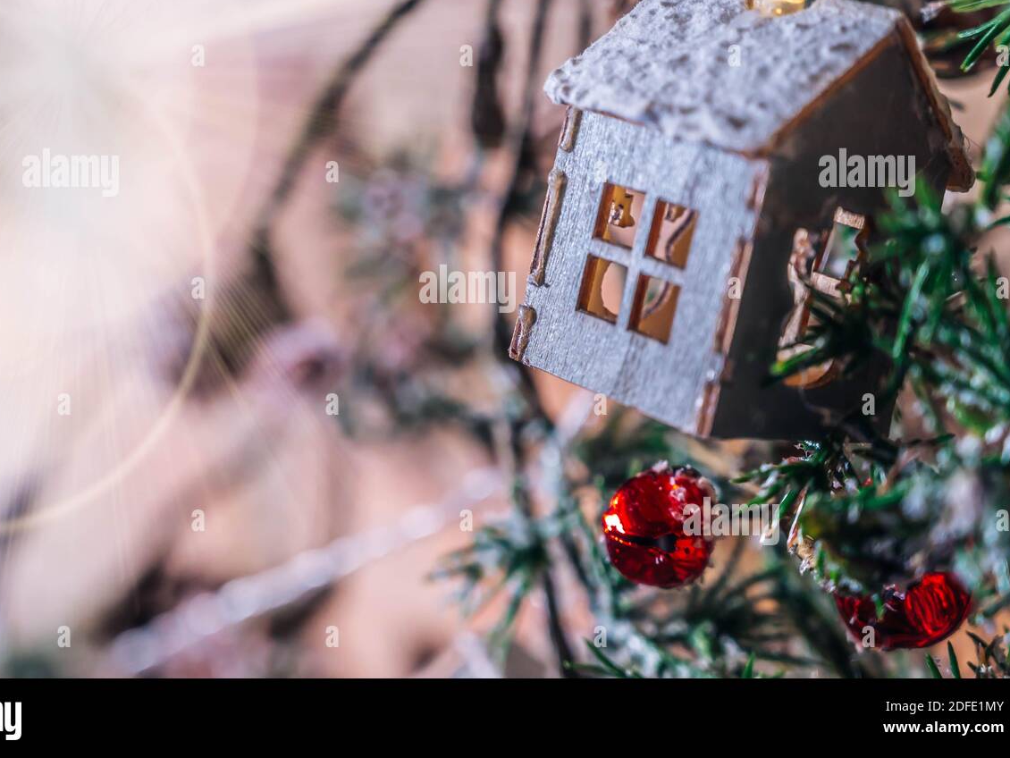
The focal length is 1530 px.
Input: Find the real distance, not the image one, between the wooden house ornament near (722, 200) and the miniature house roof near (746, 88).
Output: about 1.3 cm
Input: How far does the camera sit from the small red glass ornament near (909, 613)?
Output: about 19.0 cm
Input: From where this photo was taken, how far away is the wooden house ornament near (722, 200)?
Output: about 17.7 cm
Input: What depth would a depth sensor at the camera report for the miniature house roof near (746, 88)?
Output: about 17.4 cm
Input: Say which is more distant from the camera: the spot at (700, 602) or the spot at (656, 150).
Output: the spot at (700, 602)
